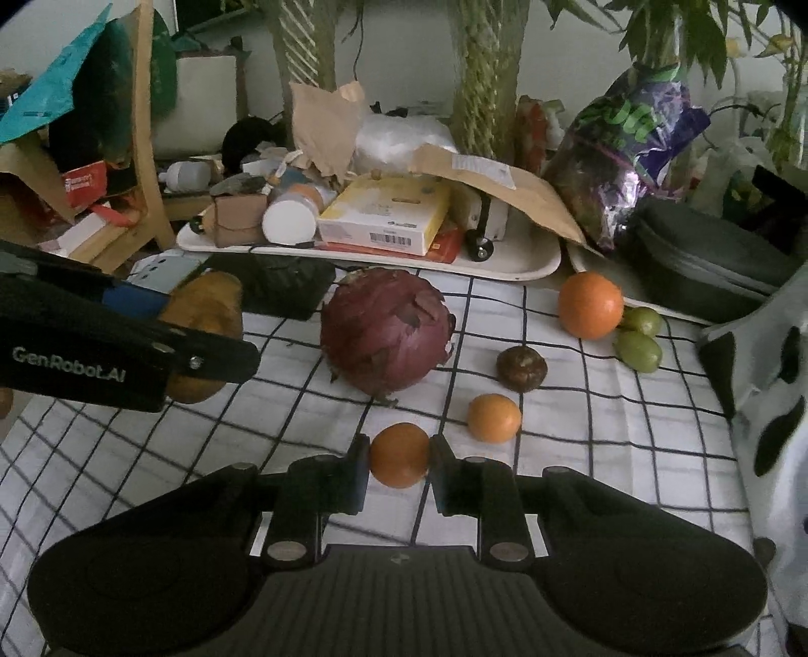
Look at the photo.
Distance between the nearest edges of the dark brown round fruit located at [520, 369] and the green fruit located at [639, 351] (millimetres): 70
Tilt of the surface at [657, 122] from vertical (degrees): 14
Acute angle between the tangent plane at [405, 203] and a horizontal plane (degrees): 6
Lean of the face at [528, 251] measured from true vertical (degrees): 77
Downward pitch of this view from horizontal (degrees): 43
